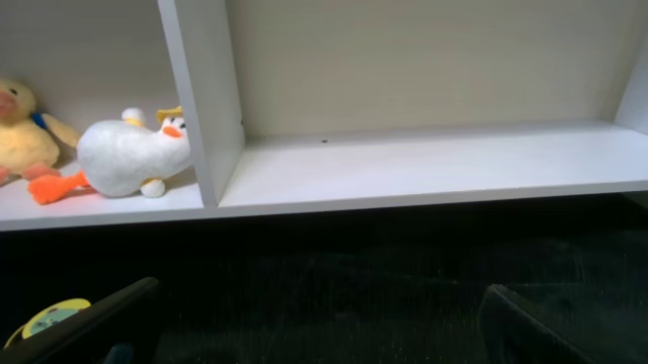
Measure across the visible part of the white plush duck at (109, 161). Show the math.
Physical span ≈ 7.5 cm
Edge pixels: (107, 122), (111, 196)
Span in pixels = √((111 - 107)² + (196 - 122)²) = 74 px
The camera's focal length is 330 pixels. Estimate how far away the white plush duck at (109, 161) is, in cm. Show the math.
Distance from the camera = focal length · physical span / span in pixels = 330 · 7.5 / 74 = 33.4 cm
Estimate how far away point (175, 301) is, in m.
0.331
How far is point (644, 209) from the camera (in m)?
0.431
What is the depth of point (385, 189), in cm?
33.2
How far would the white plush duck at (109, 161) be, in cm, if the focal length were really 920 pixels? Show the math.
Distance from the camera = focal length · physical span / span in pixels = 920 · 7.5 / 74 = 93.2 cm
